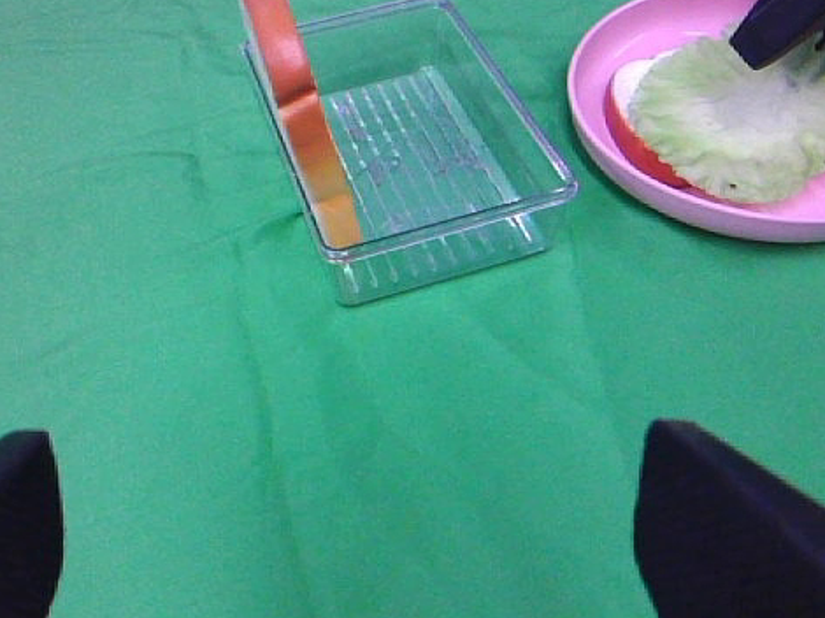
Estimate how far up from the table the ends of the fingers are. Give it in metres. 0.244m.
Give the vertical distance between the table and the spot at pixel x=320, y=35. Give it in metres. 0.040m.
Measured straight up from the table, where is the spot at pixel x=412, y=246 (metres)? 0.039m.
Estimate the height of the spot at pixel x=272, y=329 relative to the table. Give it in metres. 0.000m.
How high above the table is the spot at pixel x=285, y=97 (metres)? 0.109m.
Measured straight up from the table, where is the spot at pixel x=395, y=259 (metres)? 0.022m.
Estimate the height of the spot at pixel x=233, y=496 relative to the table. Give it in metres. 0.000m.
